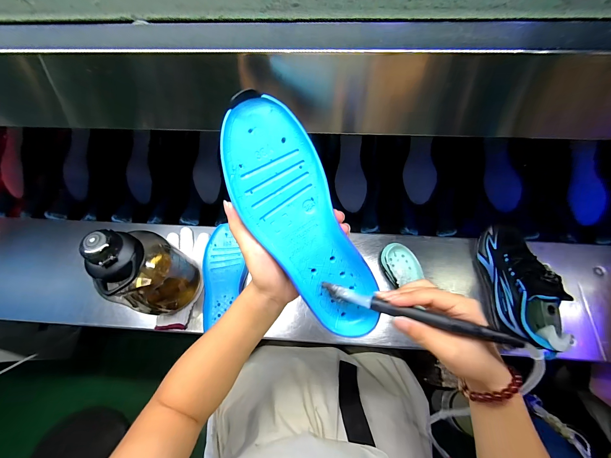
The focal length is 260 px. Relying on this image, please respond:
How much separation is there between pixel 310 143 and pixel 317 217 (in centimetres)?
7.5

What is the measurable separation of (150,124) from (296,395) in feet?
1.506

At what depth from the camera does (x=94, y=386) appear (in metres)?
1.026

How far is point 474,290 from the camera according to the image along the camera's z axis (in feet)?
1.826

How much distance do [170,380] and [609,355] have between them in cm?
78.8

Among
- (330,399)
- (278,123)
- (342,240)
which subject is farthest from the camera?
(330,399)

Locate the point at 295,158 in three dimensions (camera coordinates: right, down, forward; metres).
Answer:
(-0.010, -0.071, 0.261)

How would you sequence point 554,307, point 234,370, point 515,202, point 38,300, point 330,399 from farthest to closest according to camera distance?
point 515,202 > point 38,300 > point 554,307 > point 330,399 > point 234,370

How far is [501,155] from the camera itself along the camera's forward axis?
638 millimetres

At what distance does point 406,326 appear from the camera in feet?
0.803

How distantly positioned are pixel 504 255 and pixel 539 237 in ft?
0.631

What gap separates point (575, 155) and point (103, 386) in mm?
1713

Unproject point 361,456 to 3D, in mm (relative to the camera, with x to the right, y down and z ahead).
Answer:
(55, 223, 254)

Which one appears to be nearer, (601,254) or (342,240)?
(342,240)

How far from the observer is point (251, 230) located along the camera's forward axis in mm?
262

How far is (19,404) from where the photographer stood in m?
0.883

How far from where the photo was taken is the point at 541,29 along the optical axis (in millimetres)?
223

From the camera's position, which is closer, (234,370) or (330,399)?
(234,370)

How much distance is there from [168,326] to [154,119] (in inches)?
14.83

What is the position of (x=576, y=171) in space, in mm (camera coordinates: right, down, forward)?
(648, -137, 618)

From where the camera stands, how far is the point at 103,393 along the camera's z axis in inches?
40.94

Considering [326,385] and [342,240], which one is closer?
[342,240]

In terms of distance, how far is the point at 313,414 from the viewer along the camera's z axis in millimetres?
356
